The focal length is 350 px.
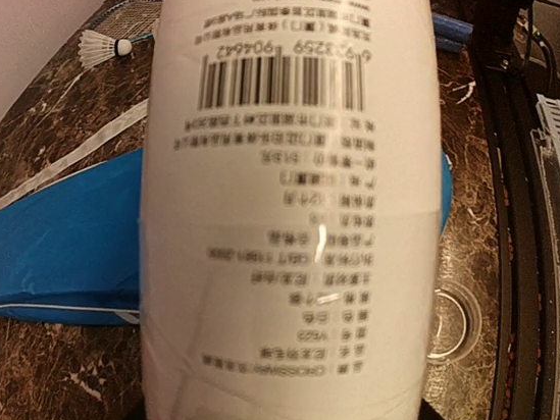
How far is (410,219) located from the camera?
0.173ft

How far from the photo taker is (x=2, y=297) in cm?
23.9

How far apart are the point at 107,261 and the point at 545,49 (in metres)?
0.60

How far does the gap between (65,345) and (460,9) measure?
0.68 metres

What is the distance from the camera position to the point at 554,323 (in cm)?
22.1

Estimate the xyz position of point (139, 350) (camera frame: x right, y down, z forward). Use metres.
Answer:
(-0.113, 0.114, 0.252)

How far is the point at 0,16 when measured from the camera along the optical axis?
40.9 cm

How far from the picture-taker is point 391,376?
52 millimetres

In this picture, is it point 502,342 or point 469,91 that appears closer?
point 502,342

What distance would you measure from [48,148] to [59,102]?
0.316ft

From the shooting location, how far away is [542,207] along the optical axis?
0.898ft

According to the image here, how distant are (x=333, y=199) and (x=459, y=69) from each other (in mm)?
432

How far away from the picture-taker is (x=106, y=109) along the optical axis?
16.00 inches

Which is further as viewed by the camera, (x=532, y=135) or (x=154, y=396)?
(x=532, y=135)

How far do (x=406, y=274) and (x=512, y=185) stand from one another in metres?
0.32

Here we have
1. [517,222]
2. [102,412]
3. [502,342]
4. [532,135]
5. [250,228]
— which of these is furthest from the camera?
[532,135]

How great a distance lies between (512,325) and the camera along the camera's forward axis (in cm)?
22.9

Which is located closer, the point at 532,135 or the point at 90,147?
the point at 532,135

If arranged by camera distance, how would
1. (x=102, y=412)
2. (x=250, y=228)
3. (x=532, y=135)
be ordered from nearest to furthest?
(x=250, y=228), (x=102, y=412), (x=532, y=135)

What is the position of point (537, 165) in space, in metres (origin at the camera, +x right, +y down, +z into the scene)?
(0.268, -0.045, 0.295)

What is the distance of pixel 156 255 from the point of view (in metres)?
0.06

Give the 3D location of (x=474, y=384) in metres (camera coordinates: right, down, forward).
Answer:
(0.145, 0.130, 0.211)

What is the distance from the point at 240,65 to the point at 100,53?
20.79 inches
